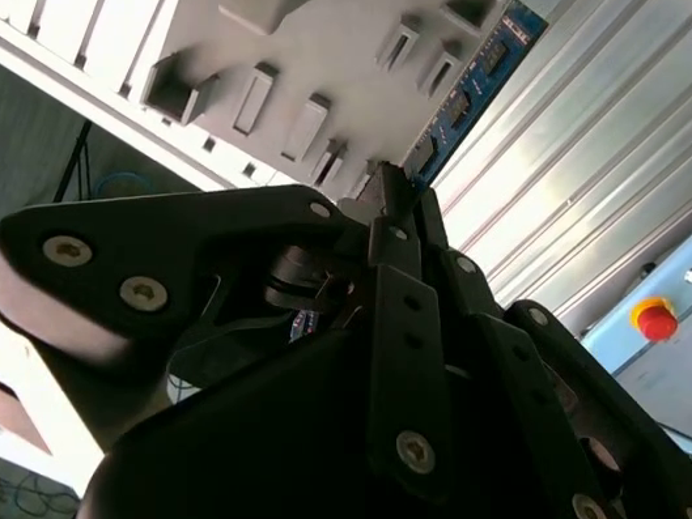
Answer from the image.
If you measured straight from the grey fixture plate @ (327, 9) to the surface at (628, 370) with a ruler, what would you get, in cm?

42.0

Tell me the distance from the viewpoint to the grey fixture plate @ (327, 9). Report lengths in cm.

36.7

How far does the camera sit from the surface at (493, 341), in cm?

9.8

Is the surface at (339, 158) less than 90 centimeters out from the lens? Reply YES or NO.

YES

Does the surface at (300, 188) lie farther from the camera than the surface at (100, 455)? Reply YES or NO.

YES

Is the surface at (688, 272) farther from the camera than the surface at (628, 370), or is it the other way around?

surface at (628, 370)

